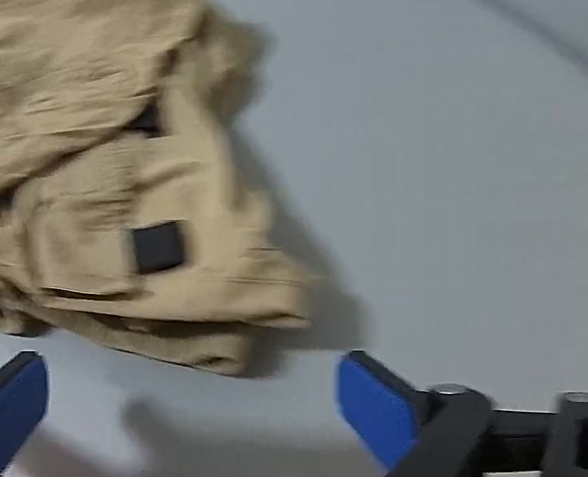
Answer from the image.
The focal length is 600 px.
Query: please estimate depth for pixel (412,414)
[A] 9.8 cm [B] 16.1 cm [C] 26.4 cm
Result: A
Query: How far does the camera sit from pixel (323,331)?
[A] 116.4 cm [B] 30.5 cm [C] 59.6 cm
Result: B
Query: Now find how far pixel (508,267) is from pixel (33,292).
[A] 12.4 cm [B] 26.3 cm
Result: B
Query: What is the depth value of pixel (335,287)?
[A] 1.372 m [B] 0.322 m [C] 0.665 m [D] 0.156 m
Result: B
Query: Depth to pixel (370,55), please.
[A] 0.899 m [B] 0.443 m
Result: B
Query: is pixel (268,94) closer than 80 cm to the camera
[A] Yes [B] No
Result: A
